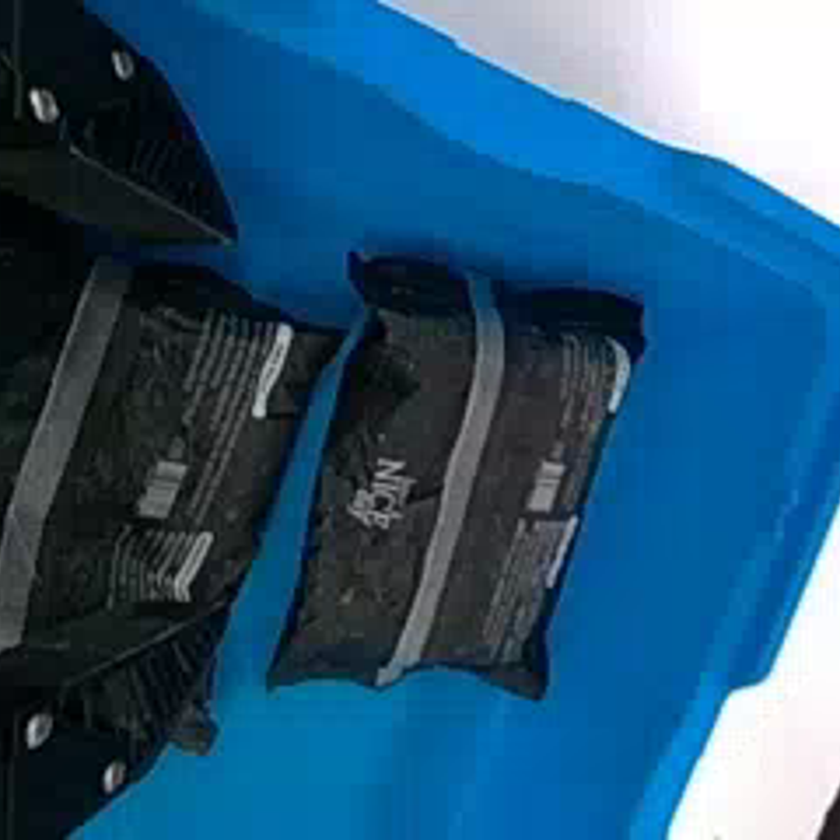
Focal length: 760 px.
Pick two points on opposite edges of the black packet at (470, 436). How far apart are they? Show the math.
Actual size ≈ 11.1 cm
Edges: (425, 668), (500, 287)
Size in pixels = √((500 − 425)² + (668 − 287)²) = 388 px
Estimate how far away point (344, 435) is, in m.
0.19
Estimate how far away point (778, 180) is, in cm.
25.6
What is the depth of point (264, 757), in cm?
24.1
